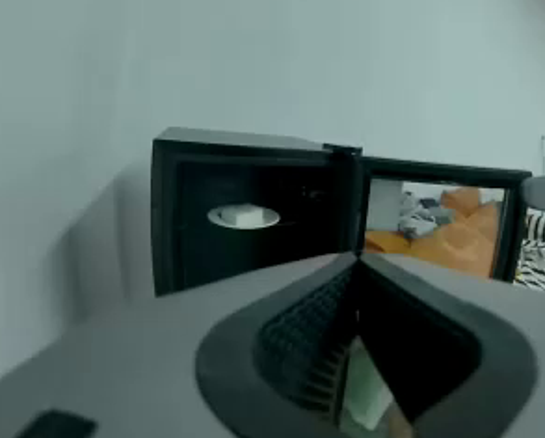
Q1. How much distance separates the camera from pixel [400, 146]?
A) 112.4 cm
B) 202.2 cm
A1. A

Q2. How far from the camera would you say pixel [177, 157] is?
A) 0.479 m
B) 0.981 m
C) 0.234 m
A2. A

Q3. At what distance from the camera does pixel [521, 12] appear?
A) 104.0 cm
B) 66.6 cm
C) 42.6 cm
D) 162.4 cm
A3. A

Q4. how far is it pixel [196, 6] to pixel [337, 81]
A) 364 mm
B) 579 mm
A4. B

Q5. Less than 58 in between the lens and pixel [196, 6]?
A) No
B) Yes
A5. B

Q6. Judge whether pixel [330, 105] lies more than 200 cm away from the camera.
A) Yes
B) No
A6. B

